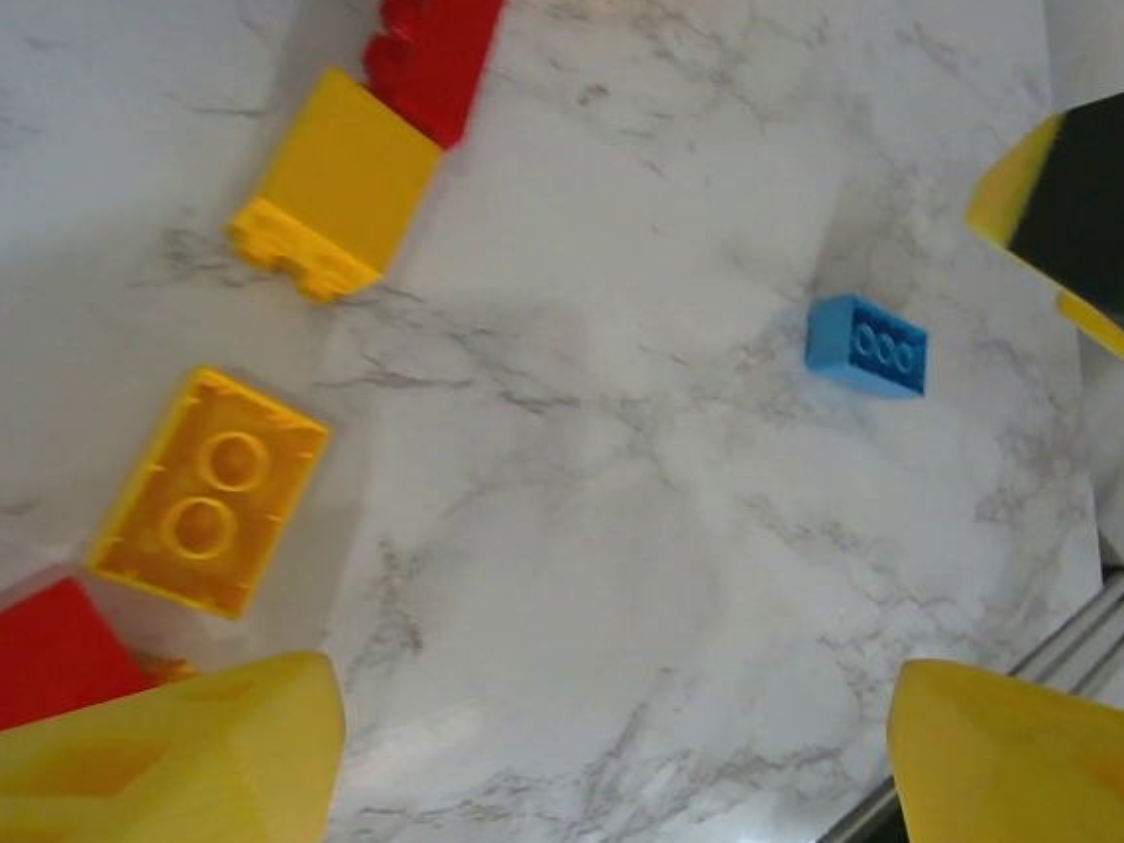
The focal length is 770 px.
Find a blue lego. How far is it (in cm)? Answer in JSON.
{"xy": [861, 346], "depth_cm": 33.3}
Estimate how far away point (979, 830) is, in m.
0.073
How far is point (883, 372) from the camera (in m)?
0.347
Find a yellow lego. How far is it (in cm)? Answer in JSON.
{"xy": [329, 213], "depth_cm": 17.3}
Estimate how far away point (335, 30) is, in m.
0.207
